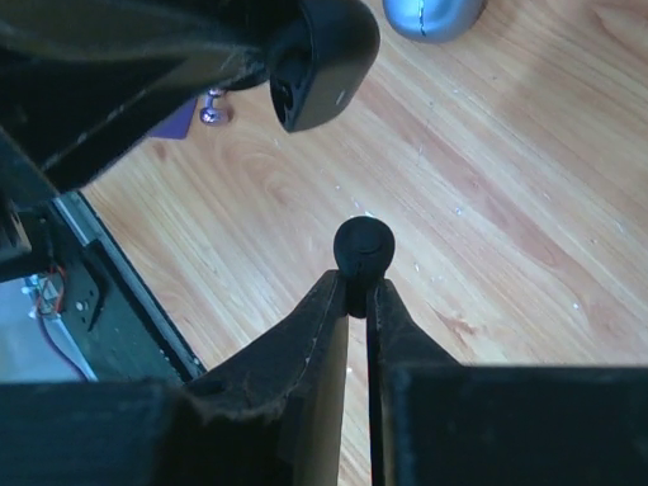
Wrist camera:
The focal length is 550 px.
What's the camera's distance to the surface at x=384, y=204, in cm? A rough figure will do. 29cm.
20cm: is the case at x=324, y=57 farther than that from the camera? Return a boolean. False
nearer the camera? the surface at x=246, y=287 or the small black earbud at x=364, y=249 The small black earbud at x=364, y=249.
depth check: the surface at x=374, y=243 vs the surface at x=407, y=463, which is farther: The surface at x=374, y=243.
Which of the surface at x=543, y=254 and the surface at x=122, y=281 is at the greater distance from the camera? The surface at x=122, y=281.
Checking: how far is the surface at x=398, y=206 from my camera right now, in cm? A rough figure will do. 28cm.
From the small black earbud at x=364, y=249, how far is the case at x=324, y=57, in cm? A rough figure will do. 6cm.
